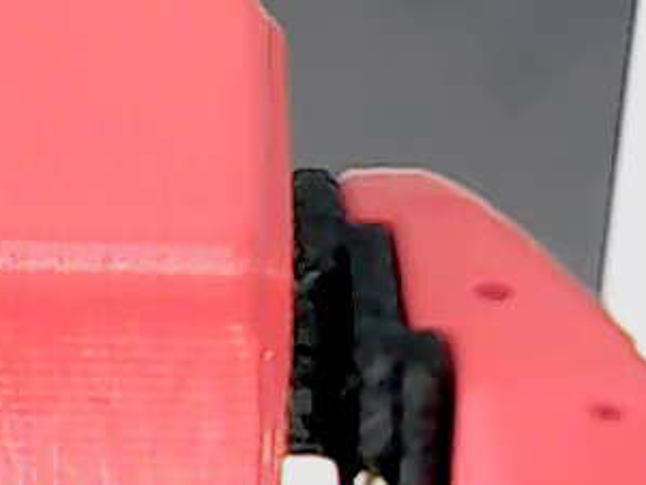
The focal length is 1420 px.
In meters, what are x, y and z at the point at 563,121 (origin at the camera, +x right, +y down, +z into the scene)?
(0.031, -0.015, 0.179)

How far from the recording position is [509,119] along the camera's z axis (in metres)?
0.180

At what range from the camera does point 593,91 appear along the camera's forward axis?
17.7 cm

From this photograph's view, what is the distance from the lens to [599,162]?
0.594 feet

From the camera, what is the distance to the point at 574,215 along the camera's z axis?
0.603 ft

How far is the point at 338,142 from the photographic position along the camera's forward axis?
183 mm

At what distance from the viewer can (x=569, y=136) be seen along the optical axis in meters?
0.180

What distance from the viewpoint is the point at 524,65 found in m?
0.177

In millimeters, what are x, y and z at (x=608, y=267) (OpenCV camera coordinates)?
(38, 3, 186)

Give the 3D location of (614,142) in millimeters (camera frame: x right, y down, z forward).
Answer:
(37, -13, 180)

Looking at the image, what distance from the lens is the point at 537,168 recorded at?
0.182 metres

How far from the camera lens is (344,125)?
182 millimetres
